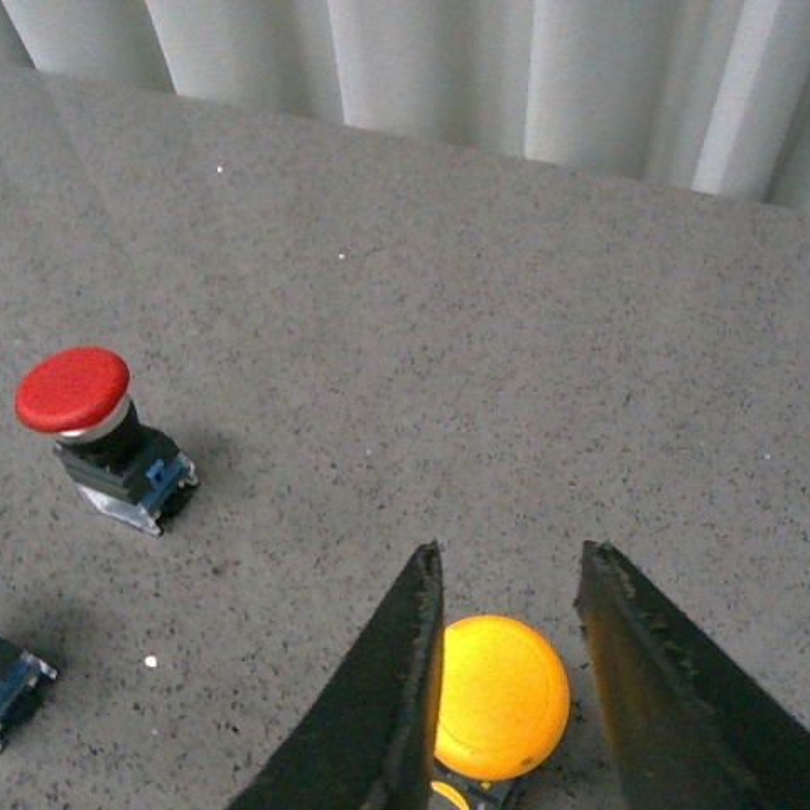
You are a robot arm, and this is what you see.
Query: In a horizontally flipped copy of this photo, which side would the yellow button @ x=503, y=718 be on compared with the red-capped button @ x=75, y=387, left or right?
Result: left
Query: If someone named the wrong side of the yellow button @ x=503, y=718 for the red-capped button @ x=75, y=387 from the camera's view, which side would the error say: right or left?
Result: right
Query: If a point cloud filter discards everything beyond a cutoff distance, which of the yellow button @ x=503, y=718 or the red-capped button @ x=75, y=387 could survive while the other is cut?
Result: the yellow button
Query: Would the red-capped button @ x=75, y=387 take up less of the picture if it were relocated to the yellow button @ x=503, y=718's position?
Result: no
